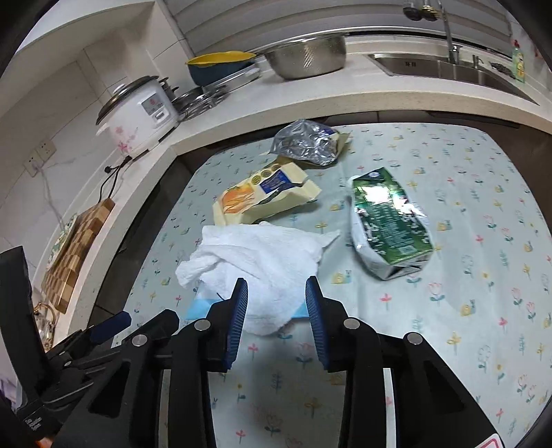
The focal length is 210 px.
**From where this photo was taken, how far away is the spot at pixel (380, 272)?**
174 millimeters.

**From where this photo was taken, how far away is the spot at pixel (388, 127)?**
328 millimeters.

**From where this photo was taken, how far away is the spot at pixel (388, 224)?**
189 millimeters.

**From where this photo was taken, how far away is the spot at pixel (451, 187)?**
209 millimeters.

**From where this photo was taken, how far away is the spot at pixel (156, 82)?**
470 millimeters.

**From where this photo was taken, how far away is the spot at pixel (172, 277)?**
292 millimeters.

